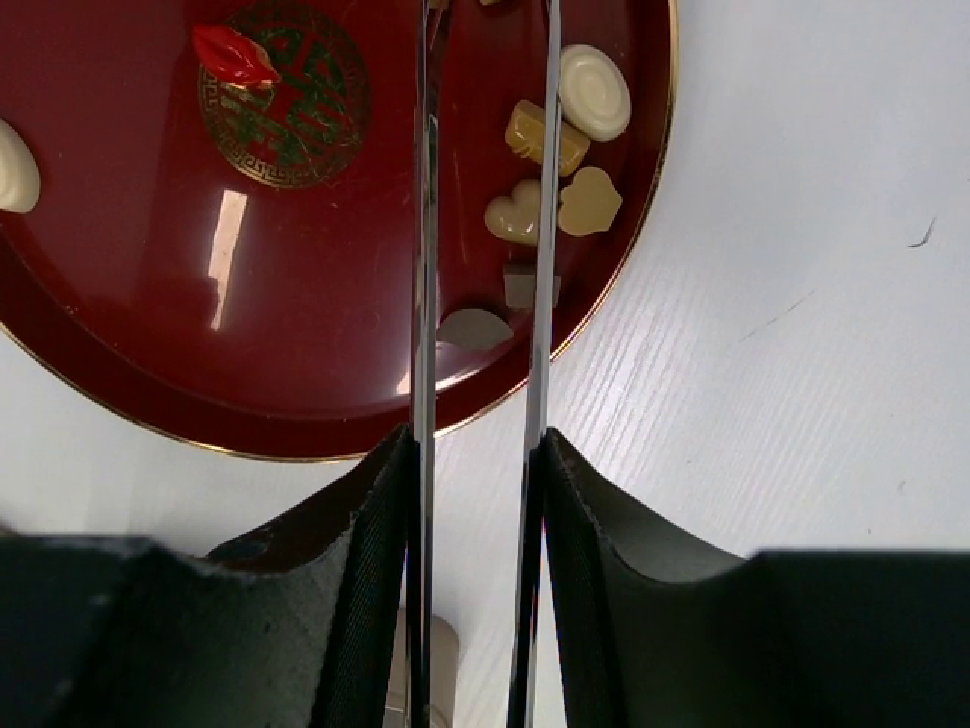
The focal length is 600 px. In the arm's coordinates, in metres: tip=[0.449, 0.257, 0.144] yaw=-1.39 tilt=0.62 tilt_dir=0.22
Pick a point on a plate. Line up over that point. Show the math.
Plate: at (206, 269)
Going straight down, the gripper lands at: (486, 341)
Error right in the picture: about -0.123 m
Error up in the picture: about 0.029 m
Picture right, in the arm's axes = (cos(yaw), sin(yaw)) = (cos(-1.39), sin(-1.39)) = (0.180, -0.984)
Picture up, in the arm's axes = (-sin(yaw), cos(yaw)) = (0.984, 0.180)
Move = error right * picture right + error up * picture up = -0.123 * (0.180, -0.984) + 0.029 * (0.984, 0.180) = (0.006, 0.126) m
Target = tip + move = (0.449, 0.257) + (0.006, 0.126) = (0.455, 0.383) m
Length of the move = sqrt(0.006^2 + 0.126^2) = 0.126 m
Already lined up (within 0.02 m)? 0.126 >= 0.02, so no
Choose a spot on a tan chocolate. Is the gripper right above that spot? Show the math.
Tan chocolate: at (526, 125)
Going straight down, the gripper lands at: (486, 341)
Error right in the picture: about 0.015 m
Error up in the picture: about 0.086 m
Picture right, in the arm's axes = (cos(yaw), sin(yaw)) = (cos(-1.39), sin(-1.39)) = (0.180, -0.984)
Picture up, in the arm's axes = (-sin(yaw), cos(yaw)) = (0.984, 0.180)
Move = error right * picture right + error up * picture up = 0.015 * (0.180, -0.984) + 0.086 * (0.984, 0.180) = (0.087, 0.001) m
Target = tip + move = (0.449, 0.257) + (0.087, 0.001) = (0.536, 0.258) m
Length of the move = sqrt(0.087^2 + 0.001^2) = 0.087 m
Lined up (within 0.02 m)? 0.087 >= 0.02, so no
